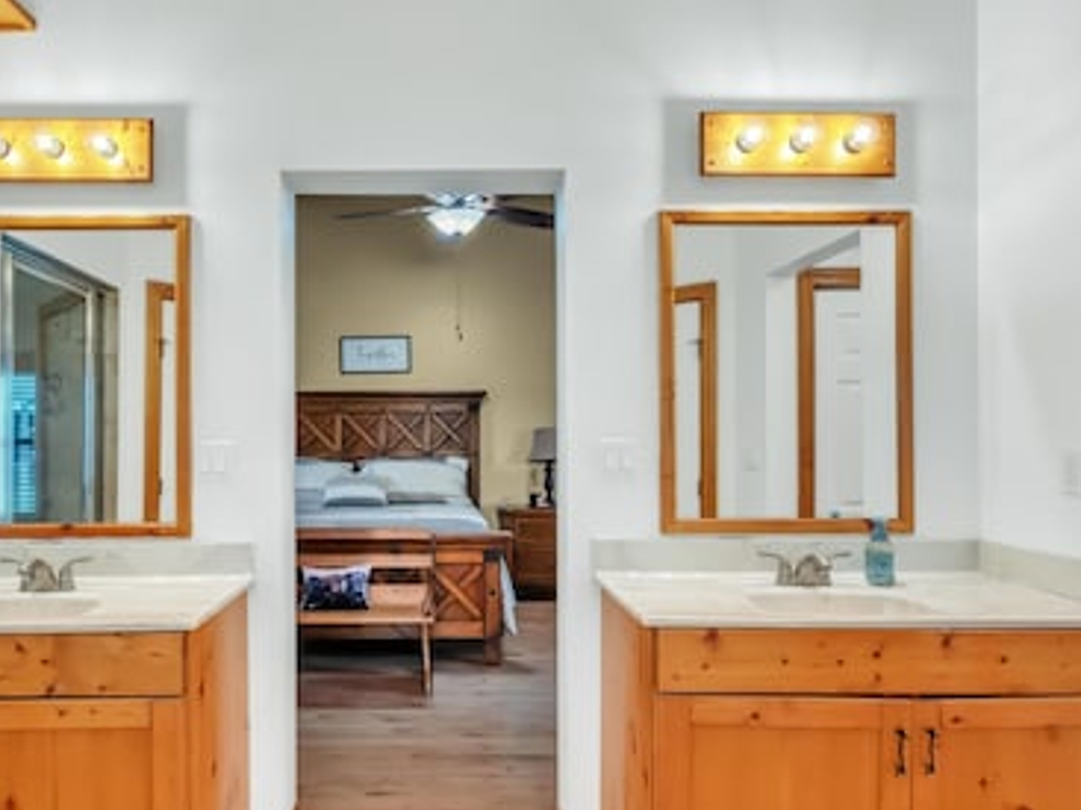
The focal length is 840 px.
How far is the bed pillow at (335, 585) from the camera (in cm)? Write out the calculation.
Endpoints: (299, 589), (371, 587)
Actual size ≈ 37.2 cm
Size in the image = √((371 - 299)² + (589 - 587)²) = 72 px
Distance = focal length · actual size / size in the image = 840 · 37.2 / 72 = 434.0 cm
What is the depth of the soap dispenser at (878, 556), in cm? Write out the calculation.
Endpoints: (879, 517), (881, 587)
Actual size ≈ 18.8 cm
Size in the image = √((881 - 879)² + (587 - 517)²) = 70 px
Distance = focal length · actual size / size in the image = 840 · 18.8 / 70 = 225.6 cm
